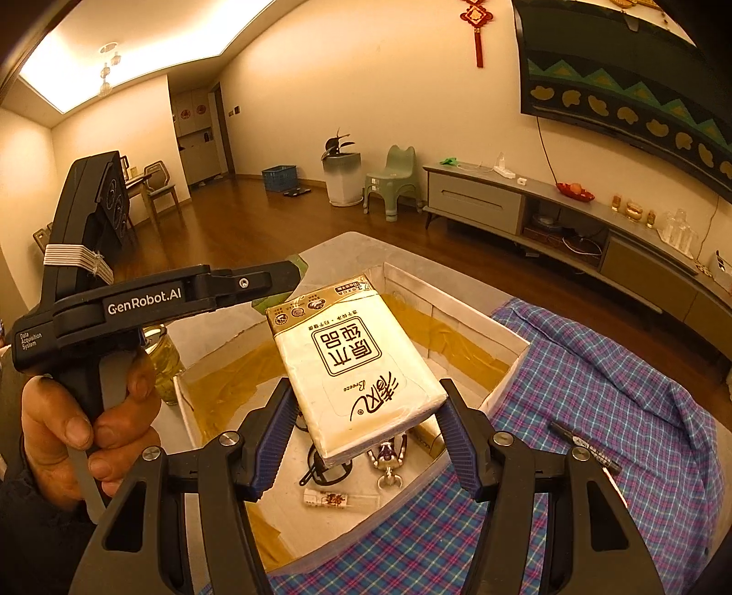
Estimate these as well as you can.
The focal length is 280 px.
[request] Please give distance of pixel (480, 207) from the tissue pack at pixel (356, 360). In m, please. Leave out the unit.
[reply] 1.56
[request] What is the depth value of the tissue pack at pixel (356, 360) (m)? Leave out the unit.
[reply] 0.11
[request] How far back from the lens is pixel (414, 224) (m)? Leave out the unit.
[reply] 1.92
[request] which one closer to camera, pixel (484, 119) or pixel (292, 526)?
[reply] pixel (292, 526)
[request] Work out how much farther pixel (480, 207) lies from the camera than pixel (327, 456) does. In m, please. Leave out the unit.
[reply] 1.32
[request] For pixel (343, 137) and pixel (471, 205), which is farther from the camera?
[reply] pixel (343, 137)
[request] Can you estimate how far pixel (414, 224) is from pixel (343, 137) (m)? Leave out the unit.
[reply] 0.99
[request] what is distance between pixel (484, 119) and pixel (471, 205)
In m, please. Leave out the unit.
[reply] 0.61
